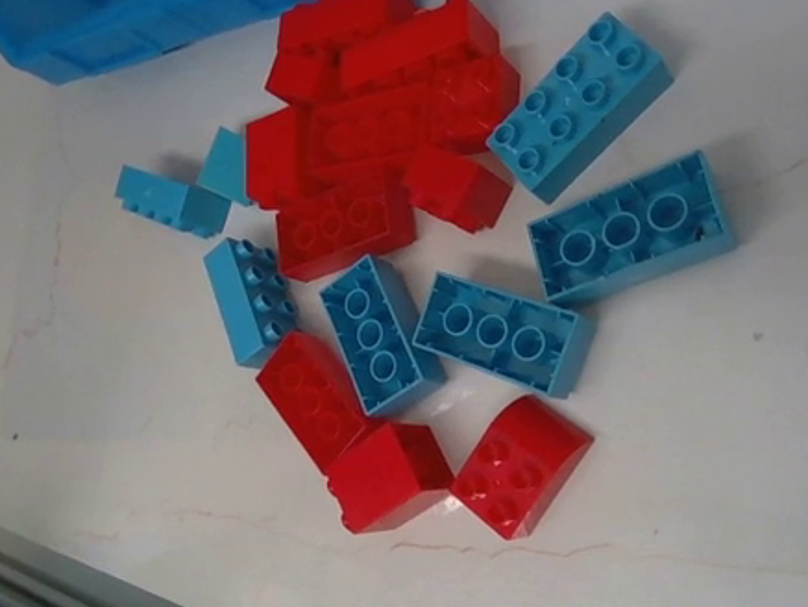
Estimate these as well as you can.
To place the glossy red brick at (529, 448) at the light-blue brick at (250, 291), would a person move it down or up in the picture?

up

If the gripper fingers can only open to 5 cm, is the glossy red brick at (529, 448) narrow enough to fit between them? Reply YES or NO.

YES

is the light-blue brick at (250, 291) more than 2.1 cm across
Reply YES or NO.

YES

